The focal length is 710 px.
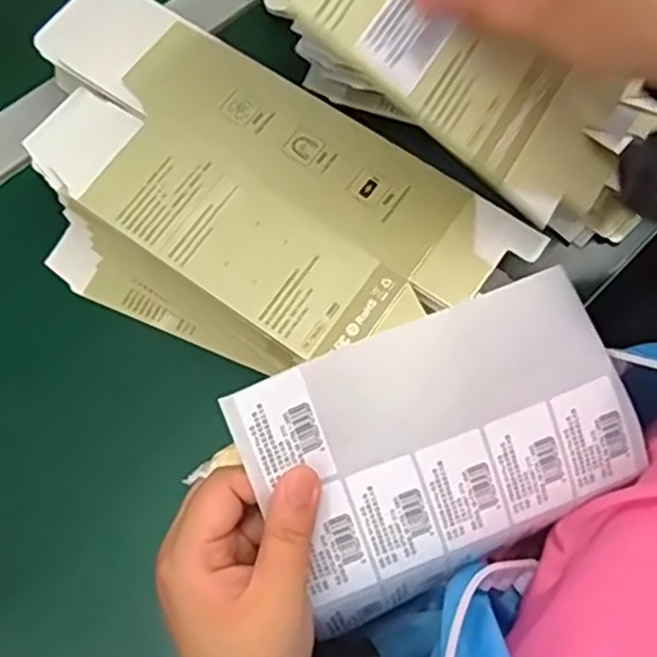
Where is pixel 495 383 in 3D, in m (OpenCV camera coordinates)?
(0.072, 0.024, 0.302)

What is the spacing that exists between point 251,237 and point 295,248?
0.90 inches

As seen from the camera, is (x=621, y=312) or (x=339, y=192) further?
(x=621, y=312)

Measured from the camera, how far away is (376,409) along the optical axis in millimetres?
303

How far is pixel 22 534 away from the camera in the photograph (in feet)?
1.925

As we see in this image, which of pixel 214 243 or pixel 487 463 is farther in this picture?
pixel 214 243

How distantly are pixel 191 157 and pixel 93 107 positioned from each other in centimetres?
6.9

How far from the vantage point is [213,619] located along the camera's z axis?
278 millimetres

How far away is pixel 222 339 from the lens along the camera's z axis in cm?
39.1

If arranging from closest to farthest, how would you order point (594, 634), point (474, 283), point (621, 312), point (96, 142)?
point (594, 634) → point (474, 283) → point (96, 142) → point (621, 312)

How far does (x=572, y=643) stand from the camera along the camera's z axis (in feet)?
0.893

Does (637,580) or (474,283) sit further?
(474,283)

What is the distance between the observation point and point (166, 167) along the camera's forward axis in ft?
1.195

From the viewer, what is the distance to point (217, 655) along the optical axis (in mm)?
280

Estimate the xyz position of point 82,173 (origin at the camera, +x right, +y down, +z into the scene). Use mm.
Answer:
(-126, -80, 368)

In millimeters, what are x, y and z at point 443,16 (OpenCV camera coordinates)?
(47, -128, 288)

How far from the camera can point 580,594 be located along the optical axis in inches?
11.33

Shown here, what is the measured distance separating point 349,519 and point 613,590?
10.9 cm

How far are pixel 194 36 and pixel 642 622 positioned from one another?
355 millimetres

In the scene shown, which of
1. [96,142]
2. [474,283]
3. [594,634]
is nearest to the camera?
[594,634]

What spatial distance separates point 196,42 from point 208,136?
6.3 cm

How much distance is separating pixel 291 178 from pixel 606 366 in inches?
6.94

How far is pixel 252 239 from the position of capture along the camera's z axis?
35.0cm
